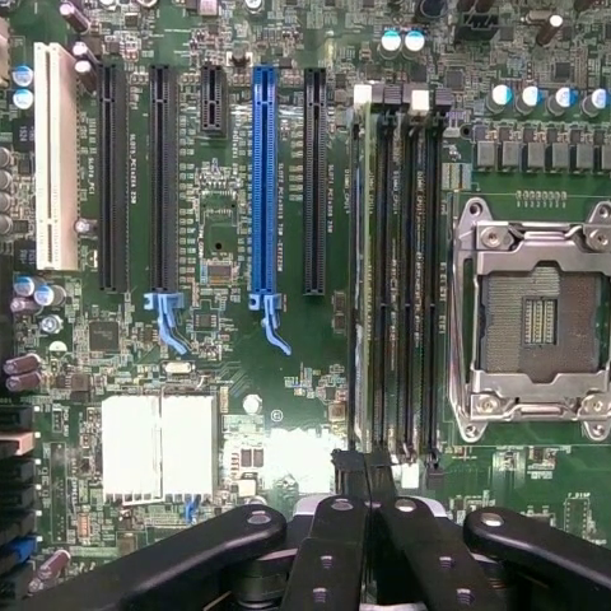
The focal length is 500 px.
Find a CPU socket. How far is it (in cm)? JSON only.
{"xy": [542, 349], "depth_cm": 21.0}
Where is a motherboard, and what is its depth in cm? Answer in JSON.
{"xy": [306, 229], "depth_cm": 20.4}
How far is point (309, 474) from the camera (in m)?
0.212
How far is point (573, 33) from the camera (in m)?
0.208
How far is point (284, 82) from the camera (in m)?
0.204
